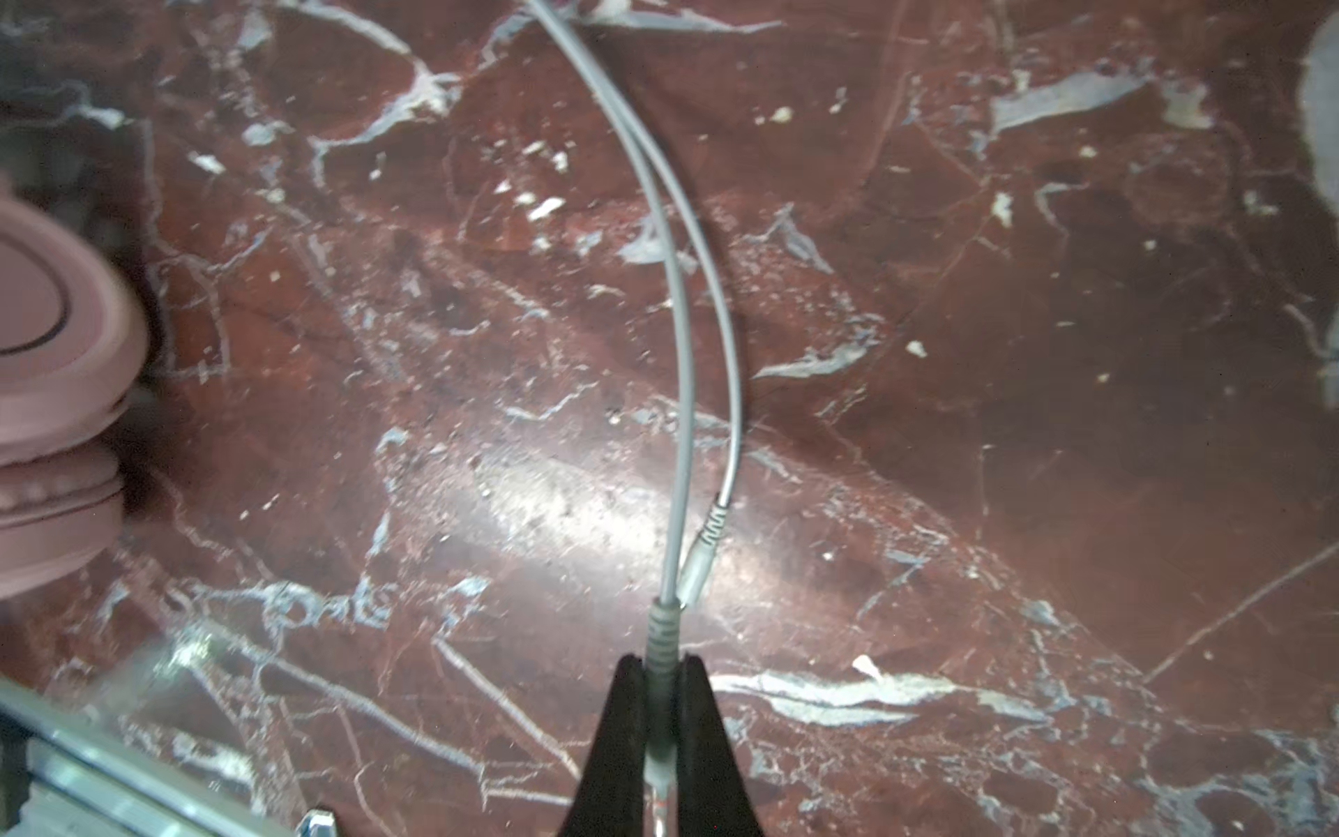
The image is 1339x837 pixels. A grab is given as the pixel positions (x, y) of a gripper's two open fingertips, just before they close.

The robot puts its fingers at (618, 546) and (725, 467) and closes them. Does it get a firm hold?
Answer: Yes

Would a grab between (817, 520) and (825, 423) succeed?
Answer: No

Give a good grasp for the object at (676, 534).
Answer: [[651, 481], [729, 500]]

